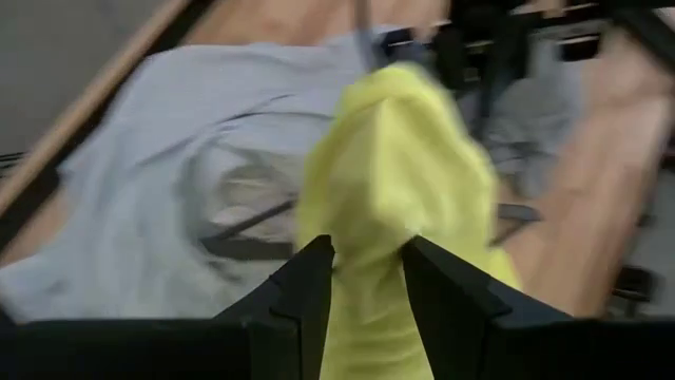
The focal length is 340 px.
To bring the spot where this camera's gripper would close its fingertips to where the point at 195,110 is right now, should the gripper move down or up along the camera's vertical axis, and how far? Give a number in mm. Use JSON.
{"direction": "up", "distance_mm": 108}

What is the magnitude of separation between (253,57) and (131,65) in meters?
0.131

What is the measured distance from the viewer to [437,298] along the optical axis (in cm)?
8.0

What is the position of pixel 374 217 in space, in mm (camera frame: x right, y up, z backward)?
(10, -7, -96)

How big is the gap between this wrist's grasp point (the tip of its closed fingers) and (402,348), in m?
0.037

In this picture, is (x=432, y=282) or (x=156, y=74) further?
(x=156, y=74)

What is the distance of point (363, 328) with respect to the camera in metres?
0.115

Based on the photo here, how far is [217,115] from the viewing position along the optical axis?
0.366 meters

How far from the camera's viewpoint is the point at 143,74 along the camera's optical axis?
0.363 meters

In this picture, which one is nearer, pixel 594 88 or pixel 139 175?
pixel 139 175

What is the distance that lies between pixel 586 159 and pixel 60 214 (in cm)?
74.2

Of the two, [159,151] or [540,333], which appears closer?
[540,333]

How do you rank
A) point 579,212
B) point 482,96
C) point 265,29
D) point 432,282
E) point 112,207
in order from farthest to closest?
point 579,212, point 265,29, point 112,207, point 482,96, point 432,282

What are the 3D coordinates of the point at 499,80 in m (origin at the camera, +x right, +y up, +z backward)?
(0.128, 0.091, -0.272)

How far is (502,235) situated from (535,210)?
76 millimetres

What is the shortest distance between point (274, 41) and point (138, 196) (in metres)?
0.256

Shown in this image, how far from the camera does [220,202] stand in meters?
0.374

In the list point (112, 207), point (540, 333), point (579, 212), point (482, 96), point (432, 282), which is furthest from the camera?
point (579, 212)

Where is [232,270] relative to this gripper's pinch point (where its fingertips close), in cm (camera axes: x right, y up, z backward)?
(-12.7, -6.4, -26.1)

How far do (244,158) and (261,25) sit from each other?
0.190 meters

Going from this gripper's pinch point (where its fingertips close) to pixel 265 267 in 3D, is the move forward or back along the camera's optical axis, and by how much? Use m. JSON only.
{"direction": "forward", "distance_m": 0.272}

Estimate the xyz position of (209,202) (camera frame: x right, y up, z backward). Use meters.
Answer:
(-0.141, -0.009, -0.369)

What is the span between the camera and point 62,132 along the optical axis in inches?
13.73

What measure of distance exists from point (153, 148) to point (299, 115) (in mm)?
160

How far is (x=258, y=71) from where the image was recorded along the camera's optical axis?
0.396 m

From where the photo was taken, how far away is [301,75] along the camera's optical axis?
41.2 cm

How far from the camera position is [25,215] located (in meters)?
0.334
